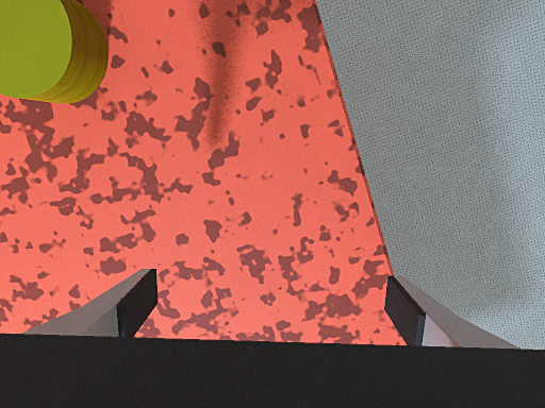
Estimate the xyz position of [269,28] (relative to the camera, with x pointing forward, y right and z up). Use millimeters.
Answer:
(148, -1, 83)

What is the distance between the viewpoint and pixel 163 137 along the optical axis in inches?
6.34

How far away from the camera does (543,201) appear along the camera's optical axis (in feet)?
3.524

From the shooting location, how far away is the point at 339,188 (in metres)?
0.164

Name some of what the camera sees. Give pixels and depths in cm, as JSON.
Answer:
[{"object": "cylinder", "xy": [50, 50], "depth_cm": 12.7}]

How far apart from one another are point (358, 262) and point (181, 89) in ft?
0.424

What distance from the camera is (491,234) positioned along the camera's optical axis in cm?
110.4

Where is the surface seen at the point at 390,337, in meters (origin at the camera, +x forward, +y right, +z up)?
(0.183, 0.068, -0.078)

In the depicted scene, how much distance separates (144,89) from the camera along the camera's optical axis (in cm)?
15.6

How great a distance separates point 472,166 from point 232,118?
1.133 m

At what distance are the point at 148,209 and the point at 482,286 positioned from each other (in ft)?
4.327

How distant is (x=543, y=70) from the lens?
984mm

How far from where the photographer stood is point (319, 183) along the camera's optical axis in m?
0.164

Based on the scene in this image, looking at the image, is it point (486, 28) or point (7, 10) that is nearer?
point (7, 10)

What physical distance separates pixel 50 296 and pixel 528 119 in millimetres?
1309

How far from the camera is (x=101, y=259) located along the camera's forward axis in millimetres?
177

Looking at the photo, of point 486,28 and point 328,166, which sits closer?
point 328,166

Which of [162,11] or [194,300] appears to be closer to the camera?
[162,11]
